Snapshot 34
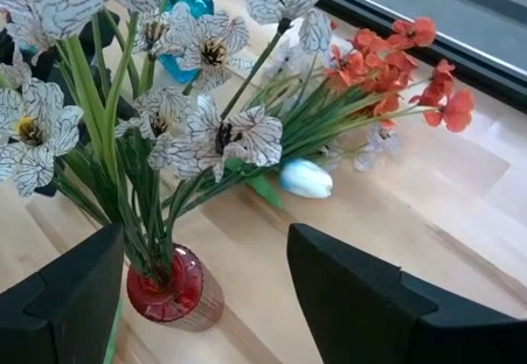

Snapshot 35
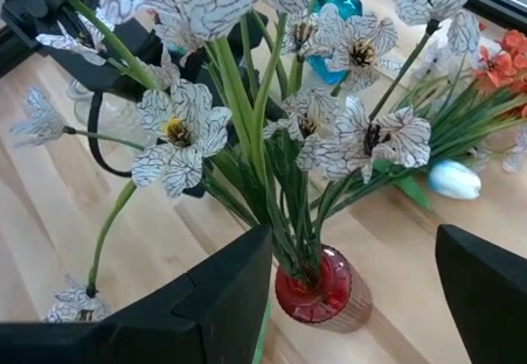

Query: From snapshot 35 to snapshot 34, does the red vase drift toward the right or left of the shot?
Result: left
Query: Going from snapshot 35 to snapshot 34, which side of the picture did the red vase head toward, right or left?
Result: left
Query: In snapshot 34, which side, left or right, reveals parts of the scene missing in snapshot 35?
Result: right
